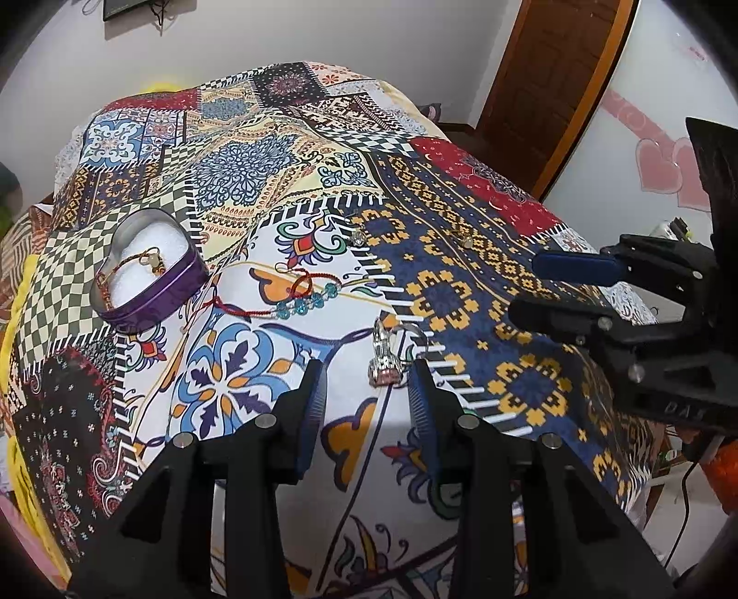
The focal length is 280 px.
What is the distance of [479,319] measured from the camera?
0.493 ft

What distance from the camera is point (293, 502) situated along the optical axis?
84mm

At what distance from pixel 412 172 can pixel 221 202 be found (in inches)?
7.68

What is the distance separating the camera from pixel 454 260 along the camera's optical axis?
0.601ft

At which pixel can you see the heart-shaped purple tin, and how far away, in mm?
(152,277), 160 mm

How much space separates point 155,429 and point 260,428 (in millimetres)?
114

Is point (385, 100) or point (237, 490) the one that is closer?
point (237, 490)

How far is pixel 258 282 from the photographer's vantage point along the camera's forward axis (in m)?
0.151

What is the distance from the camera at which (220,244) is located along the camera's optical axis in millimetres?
205

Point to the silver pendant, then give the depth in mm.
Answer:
(384, 360), 131 mm

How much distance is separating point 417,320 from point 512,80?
6.812 ft

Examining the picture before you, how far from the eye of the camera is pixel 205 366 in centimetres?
12.3

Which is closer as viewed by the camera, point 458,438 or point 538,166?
point 458,438

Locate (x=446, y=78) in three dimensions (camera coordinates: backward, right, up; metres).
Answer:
(-1.403, 0.506, 1.439)

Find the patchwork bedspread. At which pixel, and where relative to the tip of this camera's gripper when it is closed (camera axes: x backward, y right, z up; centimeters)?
(461,286), offset (-3.5, 5.6, 4.1)

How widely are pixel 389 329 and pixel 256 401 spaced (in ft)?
0.241

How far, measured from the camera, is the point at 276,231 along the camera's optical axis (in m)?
0.176

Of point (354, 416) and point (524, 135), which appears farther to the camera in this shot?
point (524, 135)

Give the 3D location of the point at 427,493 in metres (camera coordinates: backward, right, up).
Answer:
(-0.082, 0.021, -0.070)

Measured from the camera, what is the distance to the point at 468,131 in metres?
1.865
